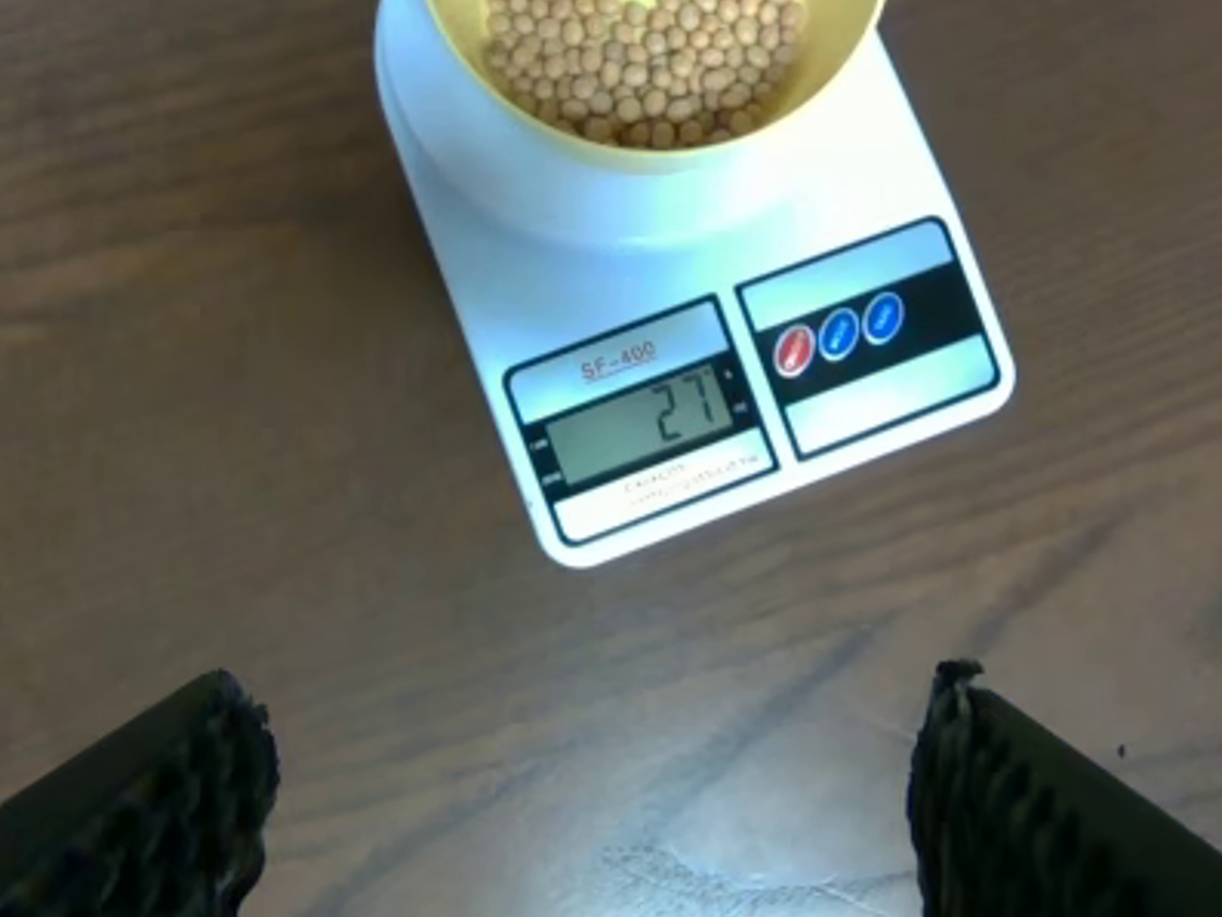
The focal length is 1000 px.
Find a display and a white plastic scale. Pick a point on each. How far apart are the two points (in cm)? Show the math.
Display: at (672, 410), depth ≈ 29.4 cm
White plastic scale: at (727, 315), depth ≈ 29.5 cm
Gap across the image ≈ 3.3 cm
Depth gap = 29.5 - 29.4 = 0.1 cm
Straight-line distance = √(gap across the image² + depth gap²) = √(3.3² + 0.1²) = 3.3 cm
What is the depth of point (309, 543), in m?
0.303
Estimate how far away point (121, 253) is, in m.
0.317
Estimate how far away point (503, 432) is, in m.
0.290
